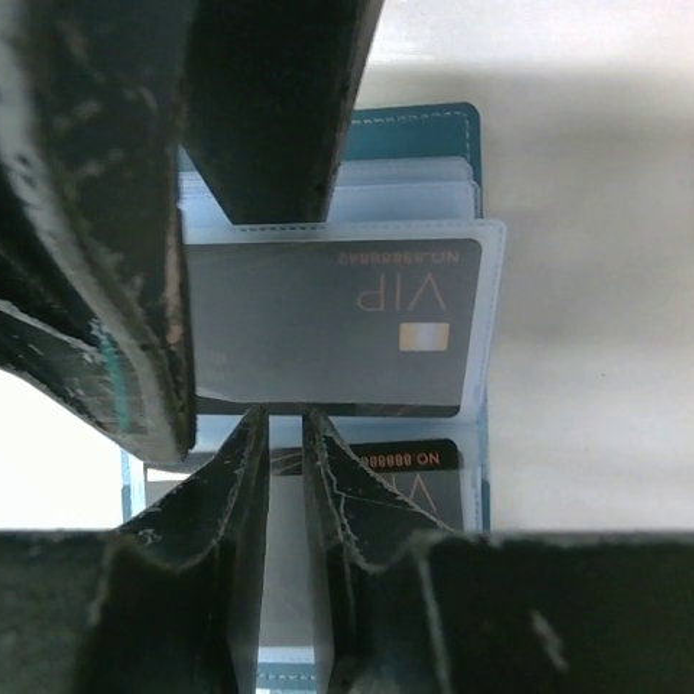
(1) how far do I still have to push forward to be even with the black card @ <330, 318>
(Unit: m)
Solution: Approximately 0.022 m
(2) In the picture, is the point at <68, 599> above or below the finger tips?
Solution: Below
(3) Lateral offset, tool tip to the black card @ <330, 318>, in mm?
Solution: 11 mm right
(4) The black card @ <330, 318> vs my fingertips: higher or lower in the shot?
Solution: Higher
